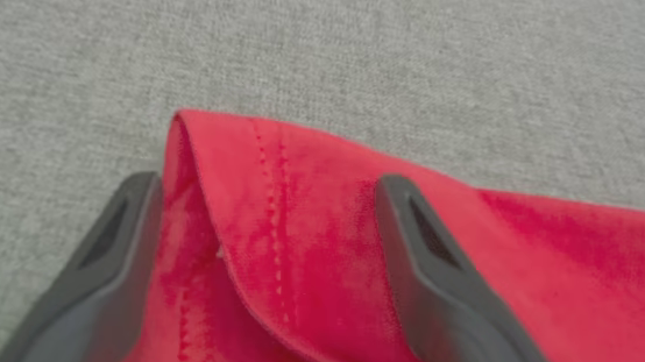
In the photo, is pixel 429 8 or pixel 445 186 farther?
pixel 429 8

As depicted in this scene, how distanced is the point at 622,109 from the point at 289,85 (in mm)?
100

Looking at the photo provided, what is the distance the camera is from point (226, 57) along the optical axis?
141 millimetres

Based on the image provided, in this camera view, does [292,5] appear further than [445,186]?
Yes

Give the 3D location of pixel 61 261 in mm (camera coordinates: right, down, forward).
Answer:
(-49, 15, 104)

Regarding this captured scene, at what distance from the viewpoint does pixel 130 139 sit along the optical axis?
0.122 meters

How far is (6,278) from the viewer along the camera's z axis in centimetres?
10.0

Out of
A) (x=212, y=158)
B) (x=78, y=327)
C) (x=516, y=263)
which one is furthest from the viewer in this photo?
(x=516, y=263)

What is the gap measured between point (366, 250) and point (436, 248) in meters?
0.021

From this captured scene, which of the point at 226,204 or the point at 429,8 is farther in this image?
the point at 429,8

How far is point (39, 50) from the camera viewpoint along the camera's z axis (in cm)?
12.8

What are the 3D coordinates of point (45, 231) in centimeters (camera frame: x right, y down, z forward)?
(-5.3, 1.0, 10.6)

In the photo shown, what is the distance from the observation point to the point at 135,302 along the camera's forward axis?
0.085 metres

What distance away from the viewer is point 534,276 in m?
0.131

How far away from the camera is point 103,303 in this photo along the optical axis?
7.6 centimetres

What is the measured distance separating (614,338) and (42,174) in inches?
4.95

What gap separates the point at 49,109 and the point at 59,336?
0.066 meters

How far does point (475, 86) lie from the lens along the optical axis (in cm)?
15.9

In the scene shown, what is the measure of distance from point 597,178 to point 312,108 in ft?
0.251

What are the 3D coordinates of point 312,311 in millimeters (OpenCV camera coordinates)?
(-2, 24, 108)

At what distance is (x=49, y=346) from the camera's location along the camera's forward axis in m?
0.070

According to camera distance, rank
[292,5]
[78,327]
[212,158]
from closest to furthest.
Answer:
[78,327] < [212,158] < [292,5]

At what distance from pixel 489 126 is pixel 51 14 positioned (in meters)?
0.116
